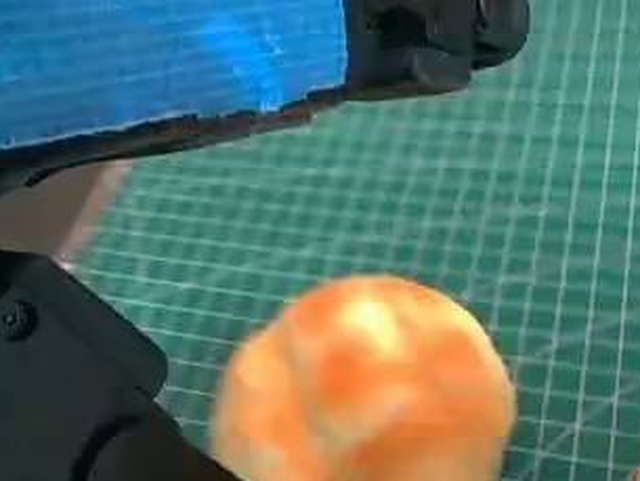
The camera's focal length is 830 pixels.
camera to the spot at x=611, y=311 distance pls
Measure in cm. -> roughly 24.4 centimeters
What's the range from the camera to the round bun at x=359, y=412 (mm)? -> roughly 187 millimeters
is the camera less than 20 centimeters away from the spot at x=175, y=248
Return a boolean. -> false
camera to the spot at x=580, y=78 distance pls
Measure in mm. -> roughly 308 millimeters
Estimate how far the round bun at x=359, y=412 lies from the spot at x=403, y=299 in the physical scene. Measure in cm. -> roughly 3.3 centimeters
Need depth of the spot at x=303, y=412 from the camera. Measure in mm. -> roughly 191 millimeters
